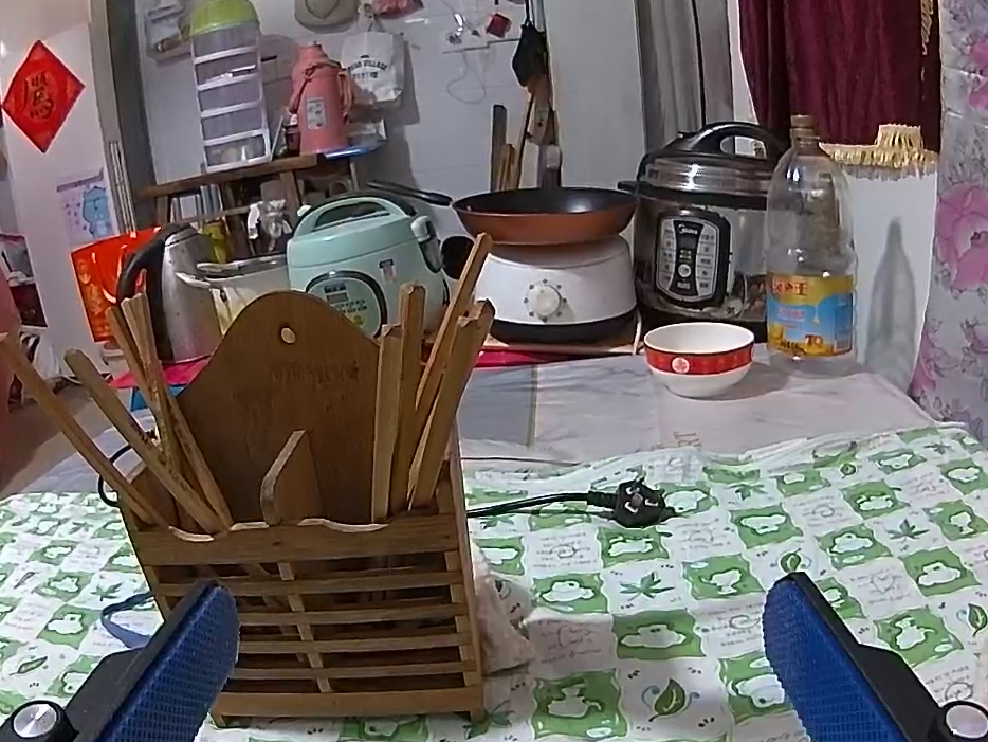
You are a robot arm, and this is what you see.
**Question:** Give me the width of the red-white bowl @ x=697, y=359, please.
**Answer:** approx. 11.0 centimeters

**Question:** distance from camera to the red-white bowl @ x=697, y=359?
**Answer:** approx. 63.5 centimeters

